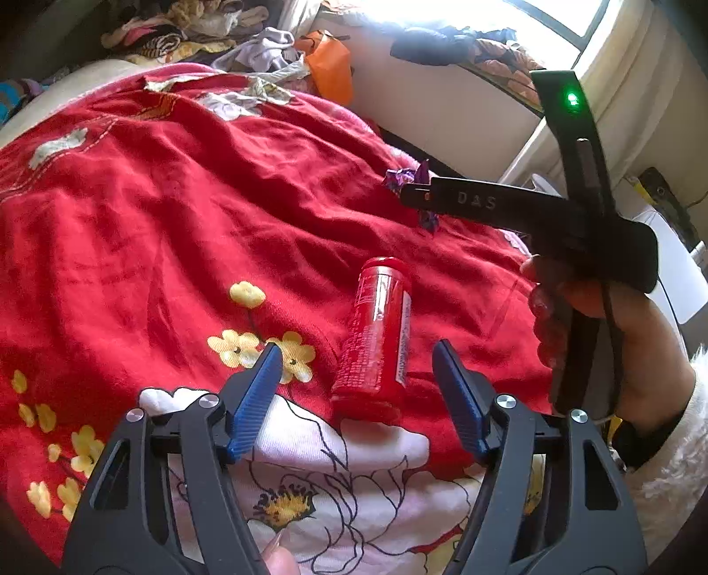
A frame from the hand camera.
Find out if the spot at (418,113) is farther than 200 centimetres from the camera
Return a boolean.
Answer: false
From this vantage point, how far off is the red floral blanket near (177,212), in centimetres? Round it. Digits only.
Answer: 15
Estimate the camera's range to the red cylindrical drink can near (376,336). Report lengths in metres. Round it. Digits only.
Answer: 0.12
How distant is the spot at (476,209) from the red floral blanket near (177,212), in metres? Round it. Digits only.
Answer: 0.17
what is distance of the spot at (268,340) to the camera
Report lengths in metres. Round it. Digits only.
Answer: 0.13
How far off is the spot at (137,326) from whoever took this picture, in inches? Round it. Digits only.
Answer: 4
